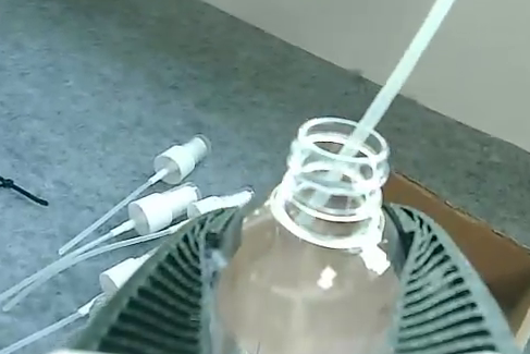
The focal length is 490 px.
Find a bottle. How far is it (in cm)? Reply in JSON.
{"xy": [306, 293], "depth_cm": 9.6}
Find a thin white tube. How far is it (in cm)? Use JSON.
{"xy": [162, 173], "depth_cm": 33.1}
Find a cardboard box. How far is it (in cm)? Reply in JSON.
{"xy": [518, 277], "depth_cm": 29.4}
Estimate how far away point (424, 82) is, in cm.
47.3
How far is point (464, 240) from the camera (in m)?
0.312
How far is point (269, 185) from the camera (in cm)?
35.3
